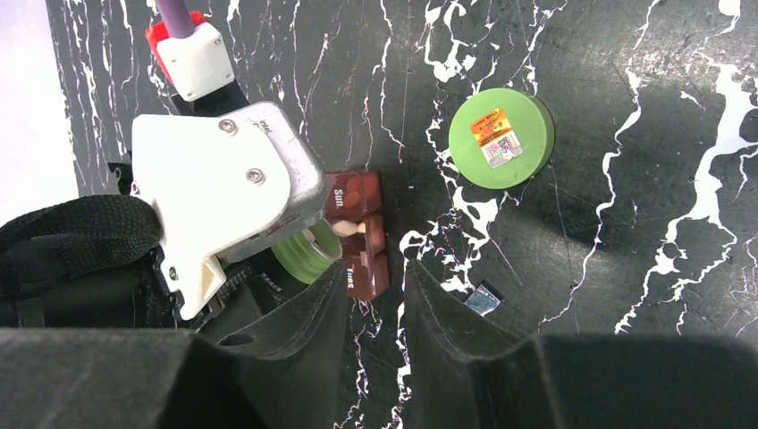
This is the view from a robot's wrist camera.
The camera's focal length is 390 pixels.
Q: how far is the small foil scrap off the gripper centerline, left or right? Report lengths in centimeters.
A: right 6.4
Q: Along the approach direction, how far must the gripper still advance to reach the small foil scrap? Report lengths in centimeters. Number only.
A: 2.7
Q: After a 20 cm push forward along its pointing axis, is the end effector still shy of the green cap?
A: No.
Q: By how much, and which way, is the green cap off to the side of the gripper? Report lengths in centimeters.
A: right 6.2
